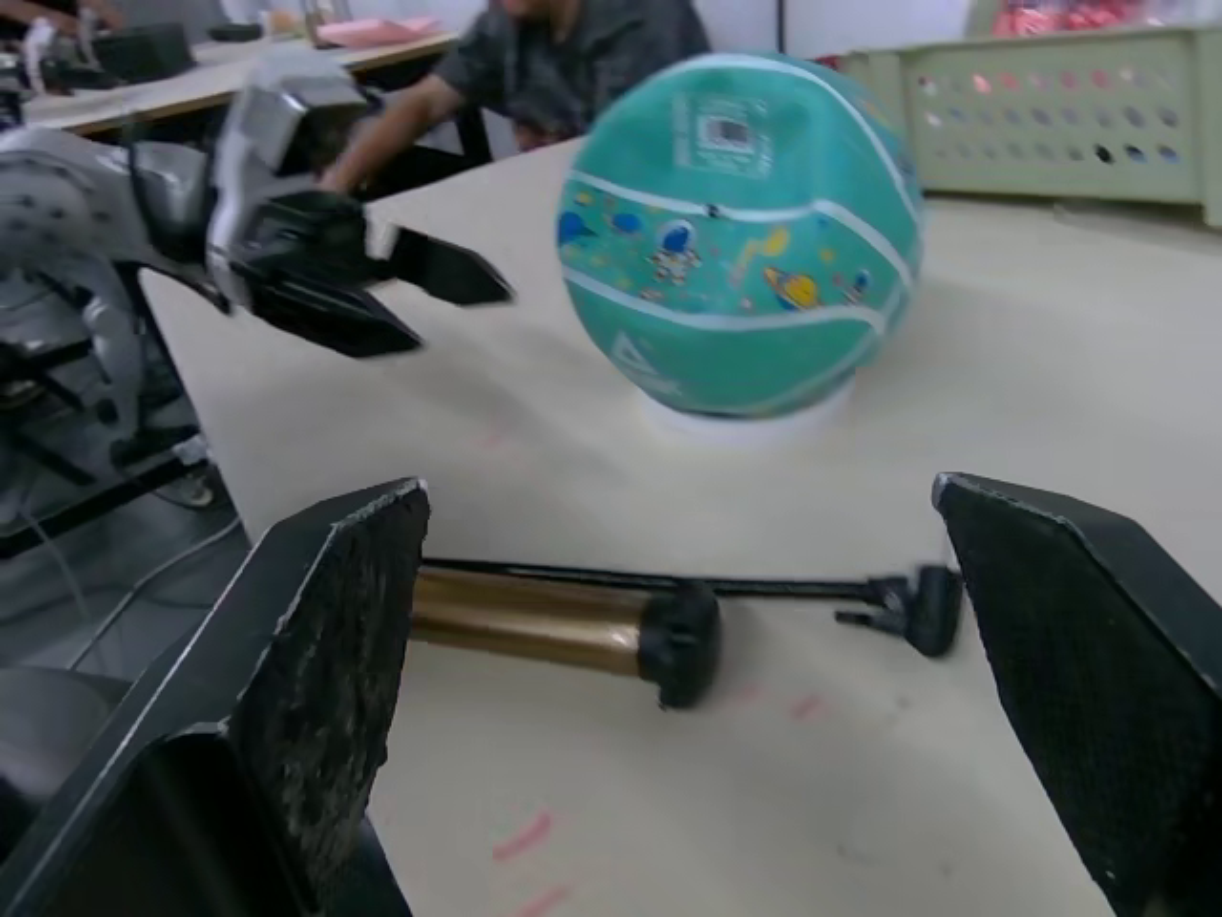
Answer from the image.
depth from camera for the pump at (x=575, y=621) 268 mm.
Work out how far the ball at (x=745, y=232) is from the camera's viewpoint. 315 mm.
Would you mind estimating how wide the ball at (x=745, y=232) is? 155 mm.
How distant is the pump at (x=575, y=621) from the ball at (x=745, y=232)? 174 mm.
